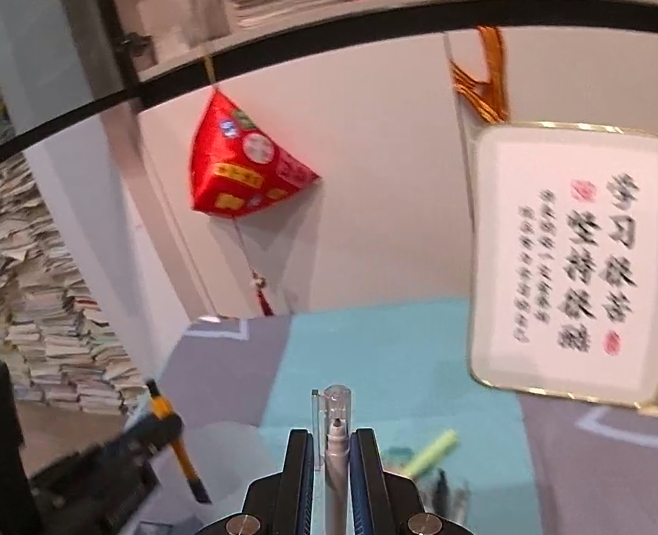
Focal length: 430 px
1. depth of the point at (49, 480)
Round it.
20 centimetres.
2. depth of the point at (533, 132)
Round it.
33 centimetres.
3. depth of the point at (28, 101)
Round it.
60 centimetres.
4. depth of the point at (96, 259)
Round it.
78 centimetres.
